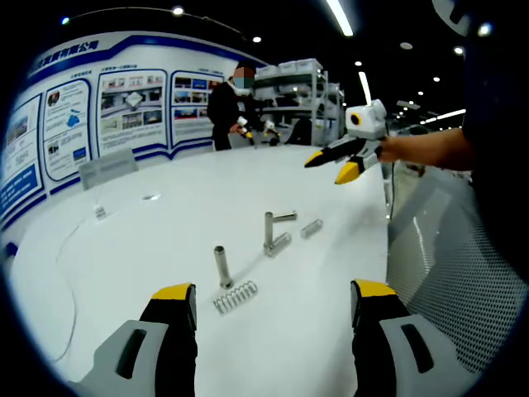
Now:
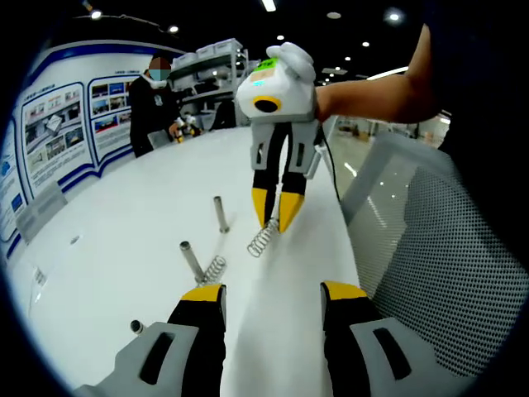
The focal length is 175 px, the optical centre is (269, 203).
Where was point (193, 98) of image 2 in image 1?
[273, 109]
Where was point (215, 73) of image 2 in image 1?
[295, 89]
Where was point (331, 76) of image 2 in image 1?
[405, 110]
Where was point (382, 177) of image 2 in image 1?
[426, 205]
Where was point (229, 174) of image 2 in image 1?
[302, 182]
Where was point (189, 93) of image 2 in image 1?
[270, 104]
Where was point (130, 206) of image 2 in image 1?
[209, 186]
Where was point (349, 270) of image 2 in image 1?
[382, 269]
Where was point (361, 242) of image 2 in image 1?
[398, 257]
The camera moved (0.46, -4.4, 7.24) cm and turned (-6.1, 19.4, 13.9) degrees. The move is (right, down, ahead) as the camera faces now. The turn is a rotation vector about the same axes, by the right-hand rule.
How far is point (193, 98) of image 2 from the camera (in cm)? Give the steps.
In image 1: (273, 109)
Lens distortion: too large to triangulate
Estimated depth ≈ 189.7 cm
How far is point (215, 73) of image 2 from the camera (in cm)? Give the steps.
In image 1: (295, 89)
Lens distortion: too large to triangulate
Estimated depth ≈ 237.4 cm
